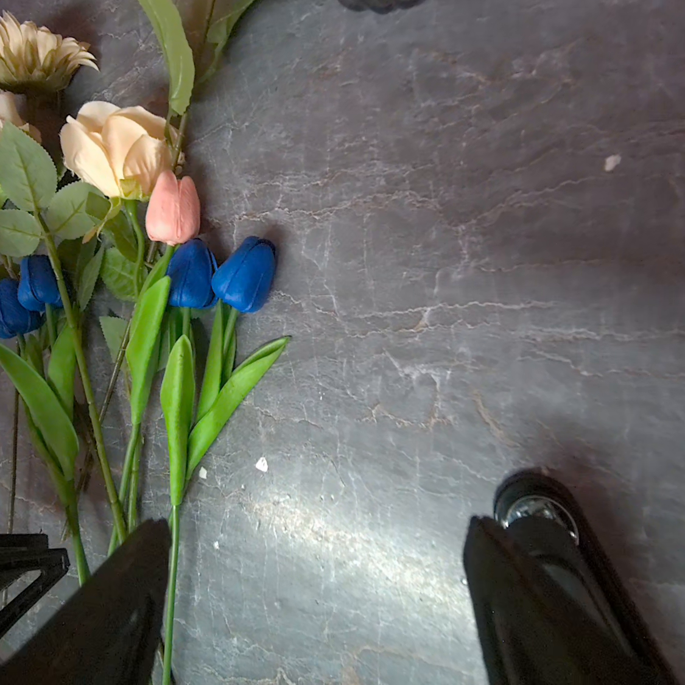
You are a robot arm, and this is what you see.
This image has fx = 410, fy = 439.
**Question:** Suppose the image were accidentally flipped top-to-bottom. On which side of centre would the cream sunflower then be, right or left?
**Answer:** left

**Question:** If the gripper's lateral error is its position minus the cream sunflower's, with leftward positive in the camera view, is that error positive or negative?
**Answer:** negative

